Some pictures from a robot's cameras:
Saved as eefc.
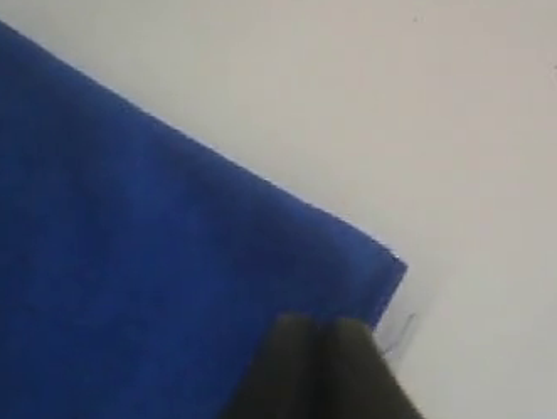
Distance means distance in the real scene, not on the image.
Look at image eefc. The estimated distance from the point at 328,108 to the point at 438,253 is 62 millimetres.
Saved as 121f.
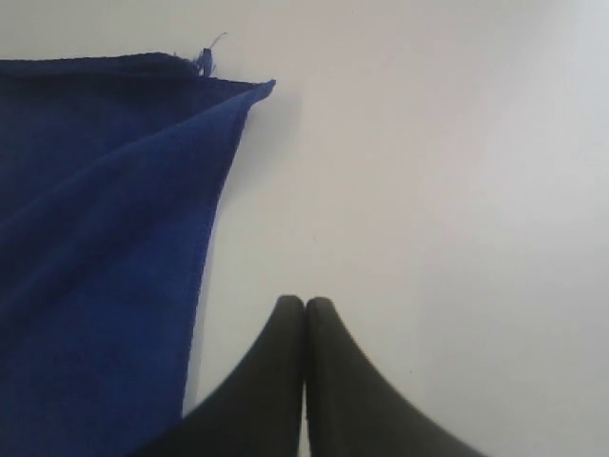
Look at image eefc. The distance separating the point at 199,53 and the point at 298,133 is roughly 44 millimetres.
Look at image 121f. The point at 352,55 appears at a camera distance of 269 millimetres.
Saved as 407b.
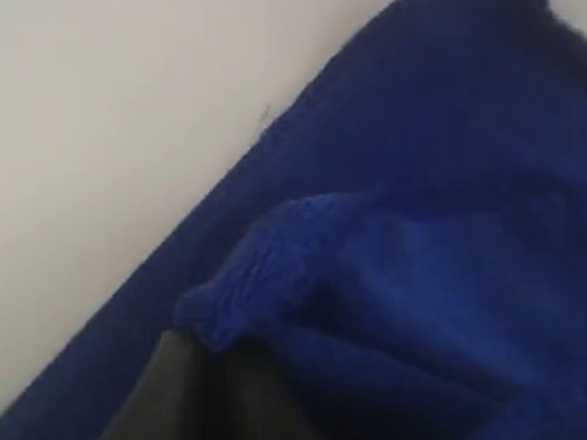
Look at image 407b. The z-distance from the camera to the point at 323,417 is 163 millimetres.
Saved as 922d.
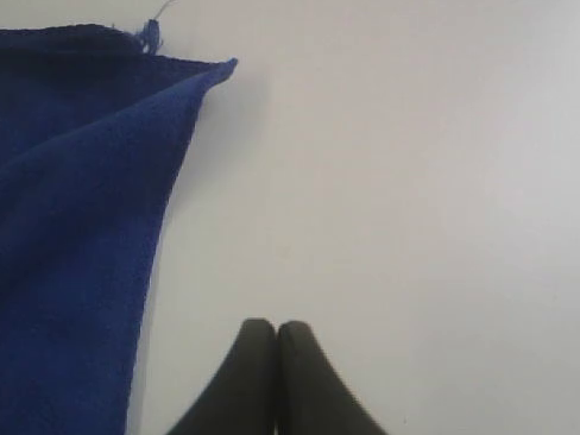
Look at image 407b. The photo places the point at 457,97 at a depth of 202 millimetres.
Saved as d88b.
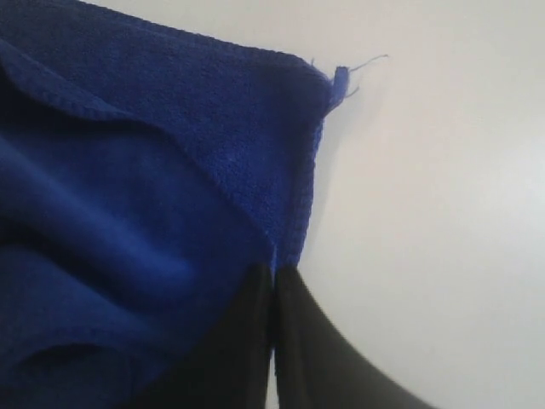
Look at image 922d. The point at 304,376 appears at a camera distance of 93 millimetres.
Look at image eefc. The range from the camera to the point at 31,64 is 246 millimetres.
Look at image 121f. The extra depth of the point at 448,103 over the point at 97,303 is 52 millimetres.
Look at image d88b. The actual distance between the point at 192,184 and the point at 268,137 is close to 39 millimetres.
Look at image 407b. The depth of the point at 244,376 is 101 millimetres.
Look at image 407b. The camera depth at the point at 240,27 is 210 millimetres.
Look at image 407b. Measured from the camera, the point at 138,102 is 201 millimetres away.
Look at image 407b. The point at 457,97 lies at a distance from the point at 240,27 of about 61 millimetres.
